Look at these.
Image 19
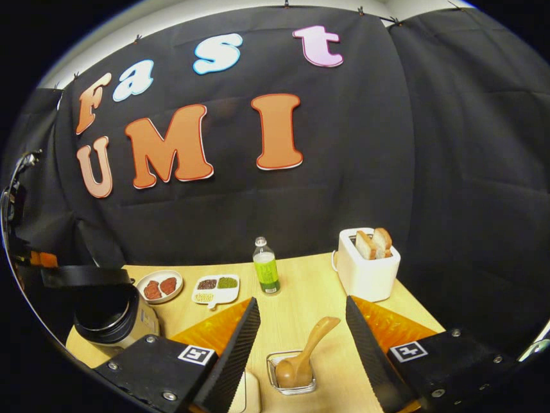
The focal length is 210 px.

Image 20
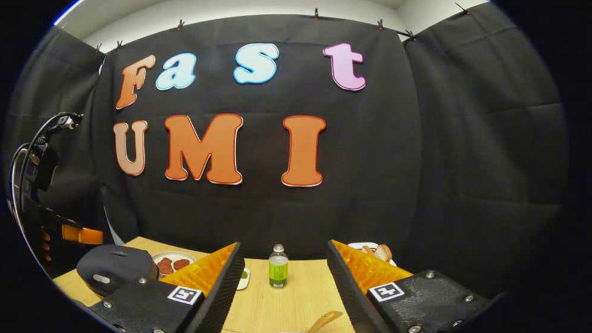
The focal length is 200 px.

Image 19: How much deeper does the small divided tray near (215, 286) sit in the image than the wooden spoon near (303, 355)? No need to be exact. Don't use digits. fourteen inches
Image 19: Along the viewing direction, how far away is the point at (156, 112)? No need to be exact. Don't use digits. twenty-four inches
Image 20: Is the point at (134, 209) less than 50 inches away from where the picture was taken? yes
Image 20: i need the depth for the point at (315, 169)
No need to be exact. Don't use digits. twenty-nine inches
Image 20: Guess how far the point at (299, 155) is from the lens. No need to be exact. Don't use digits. twenty-nine inches
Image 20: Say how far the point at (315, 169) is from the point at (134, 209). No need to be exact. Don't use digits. thirty-seven inches
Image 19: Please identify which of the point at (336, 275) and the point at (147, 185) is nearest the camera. the point at (336, 275)
